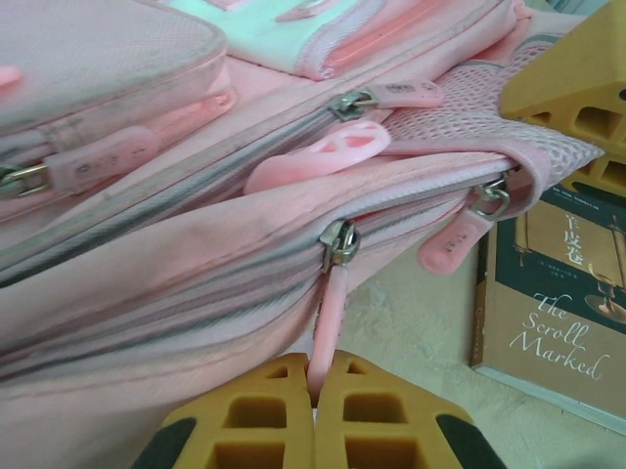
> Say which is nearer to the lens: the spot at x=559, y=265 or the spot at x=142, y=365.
It's the spot at x=142, y=365.
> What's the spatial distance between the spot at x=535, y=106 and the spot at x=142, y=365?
Roughly 12.0 cm.
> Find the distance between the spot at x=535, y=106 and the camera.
Estimated at 10.9 cm.
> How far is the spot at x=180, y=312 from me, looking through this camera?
It's about 7.7 cm away.
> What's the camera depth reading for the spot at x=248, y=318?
Maybe 8.1 cm.
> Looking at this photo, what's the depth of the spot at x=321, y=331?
Somewhere near 8.2 cm.
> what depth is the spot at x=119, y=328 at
I'd say 7.4 cm.
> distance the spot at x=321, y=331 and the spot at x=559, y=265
Straight line: 27.8 cm.
